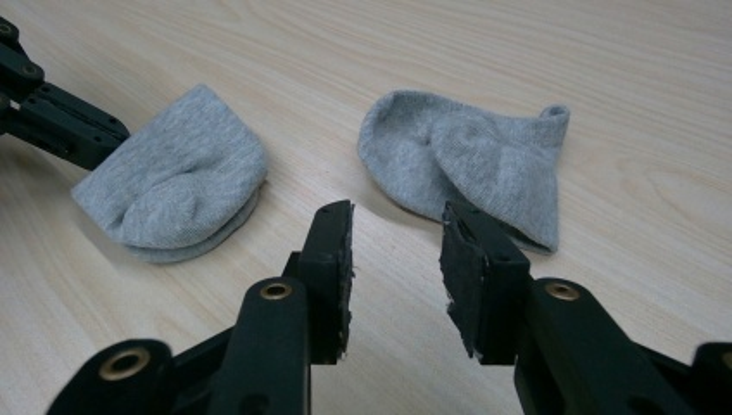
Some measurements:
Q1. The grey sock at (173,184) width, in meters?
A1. 0.078 meters

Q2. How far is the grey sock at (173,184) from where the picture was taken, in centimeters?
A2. 17.3 centimeters

